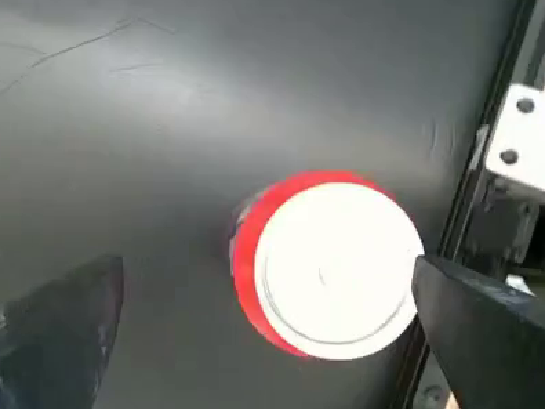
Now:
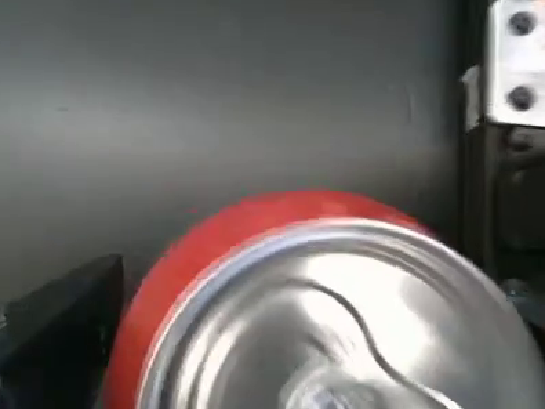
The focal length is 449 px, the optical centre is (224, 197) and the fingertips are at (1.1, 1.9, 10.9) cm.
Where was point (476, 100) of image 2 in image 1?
[480, 151]
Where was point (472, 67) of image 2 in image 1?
[485, 125]
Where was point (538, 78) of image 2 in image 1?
[523, 146]
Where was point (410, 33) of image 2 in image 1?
[450, 89]
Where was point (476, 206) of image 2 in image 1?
[459, 221]
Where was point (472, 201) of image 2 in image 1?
[457, 217]
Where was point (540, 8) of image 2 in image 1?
[540, 98]
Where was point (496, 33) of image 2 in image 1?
[505, 108]
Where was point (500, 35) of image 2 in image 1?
[507, 109]
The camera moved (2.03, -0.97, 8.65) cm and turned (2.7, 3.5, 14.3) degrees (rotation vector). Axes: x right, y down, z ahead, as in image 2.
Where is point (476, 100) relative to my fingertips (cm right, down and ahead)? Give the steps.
In image 1: (480, 151)
Lens distortion: small
With the camera's turn undone = (480, 151) rotated by (-2.7, -3.5, -14.3) degrees = (428, 117)
Parallax in x = 428 - 476 = -48 px
Pixels from centre = 428 - 224 = 204 px
Depth = (focal length * move right - pixels from centre * move ahead) / parallax = (449 * 2.03 - 204 * 8.65) / (-48) = (911.47 - 1764.6) / (-48) = -853.13 / (-48) = 17.8 cm
Right of the camera = (x - centre x) * depth / focal length = (476 - 224) * 17.8 / 449 = 10.0 cm
Down from the camera = (y - centre y) * depth / focal length = (100 - 197) * 17.8 / 449 = -3.8 cm
Offset = (right, down, depth) - fingertips = (10.0, -3.8, 17.8) - (1.1, 1.9, 10.9) = (8.9, -5.7, 6.9) cm
Between the fingers? no
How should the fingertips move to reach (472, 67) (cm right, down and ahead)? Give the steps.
In image 1: (485, 125)
Lens distortion: small
With the camera's turn undone = (485, 125) rotated by (-2.7, -3.5, -14.3) degrees = (426, 92)
Parallax in x = 426 - 472 = -46 px
Pixels from centre = 426 - 224 = 202 px
Depth = (focal length * move right - pixels from centre * move ahead) / parallax = (449 * 2.03 - 202 * 8.65) / (-46) = (911.47 - 1747.3) / (-46) = -835.83 / (-46) = 18.2 cm
Right of the camera ~ 10.2 cm
Down from the camera ~ -5.4 cm
Offset = (right, down, depth) - fingertips = (10.2, -5.4, 18.2) - (1.1, 1.9, 10.9) = (9.1, -7.3, 7.3) cm
Between the fingers? no
